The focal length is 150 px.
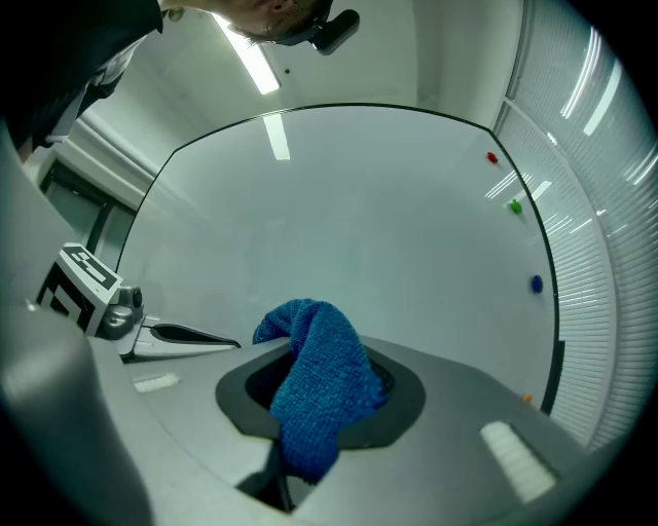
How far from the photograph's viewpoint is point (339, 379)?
5.6 centimetres

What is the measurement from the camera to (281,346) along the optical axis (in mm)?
79

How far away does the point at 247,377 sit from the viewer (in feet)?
0.16

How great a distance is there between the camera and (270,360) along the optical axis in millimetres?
65

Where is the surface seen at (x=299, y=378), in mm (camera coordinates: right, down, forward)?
(-13, 52, 58)

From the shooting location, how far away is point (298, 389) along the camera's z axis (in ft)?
0.18

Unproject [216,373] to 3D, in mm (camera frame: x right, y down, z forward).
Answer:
(-48, 48, 48)

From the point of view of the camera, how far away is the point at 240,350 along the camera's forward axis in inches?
2.74

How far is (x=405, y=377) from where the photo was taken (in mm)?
52

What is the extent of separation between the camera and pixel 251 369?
0.183 ft

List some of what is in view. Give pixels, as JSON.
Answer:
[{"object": "blue magnet", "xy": [535, 284]}]
